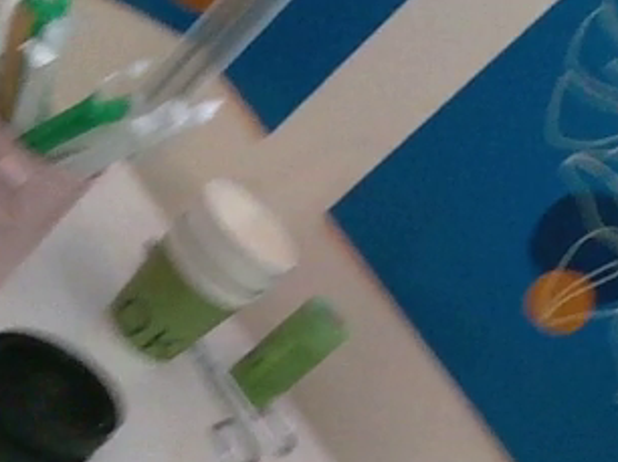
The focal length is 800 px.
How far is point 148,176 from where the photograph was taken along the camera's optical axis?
3.130ft

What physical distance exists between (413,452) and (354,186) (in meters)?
0.283

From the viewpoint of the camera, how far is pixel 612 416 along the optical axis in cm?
70.5

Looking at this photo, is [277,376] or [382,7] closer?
[277,376]

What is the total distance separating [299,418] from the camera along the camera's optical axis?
0.762 metres

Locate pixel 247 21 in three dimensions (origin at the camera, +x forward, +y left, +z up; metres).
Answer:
(0.904, 0.066, 0.227)

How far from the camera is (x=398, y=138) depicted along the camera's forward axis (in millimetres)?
830

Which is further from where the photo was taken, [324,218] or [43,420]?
[324,218]

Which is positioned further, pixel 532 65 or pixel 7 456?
pixel 532 65

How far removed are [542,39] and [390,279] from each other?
0.276m

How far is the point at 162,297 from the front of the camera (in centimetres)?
59.2

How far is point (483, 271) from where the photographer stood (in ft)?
2.542

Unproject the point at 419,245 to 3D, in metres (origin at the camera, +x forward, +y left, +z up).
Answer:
(0.807, -0.112, -0.015)

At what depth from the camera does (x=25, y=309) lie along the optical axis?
574 mm

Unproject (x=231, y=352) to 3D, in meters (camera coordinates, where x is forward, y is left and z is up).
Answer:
(0.754, 0.073, -0.116)

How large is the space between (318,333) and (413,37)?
339 millimetres

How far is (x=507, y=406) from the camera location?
748 millimetres

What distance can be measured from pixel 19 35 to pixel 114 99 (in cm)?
6.3

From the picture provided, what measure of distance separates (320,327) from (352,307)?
0.148 meters

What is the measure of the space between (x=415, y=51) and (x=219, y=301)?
382mm

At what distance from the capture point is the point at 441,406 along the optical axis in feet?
2.541

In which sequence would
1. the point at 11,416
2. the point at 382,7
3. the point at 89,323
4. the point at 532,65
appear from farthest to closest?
1. the point at 382,7
2. the point at 532,65
3. the point at 89,323
4. the point at 11,416

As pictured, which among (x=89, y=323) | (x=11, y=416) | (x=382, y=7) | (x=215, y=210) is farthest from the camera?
(x=382, y=7)
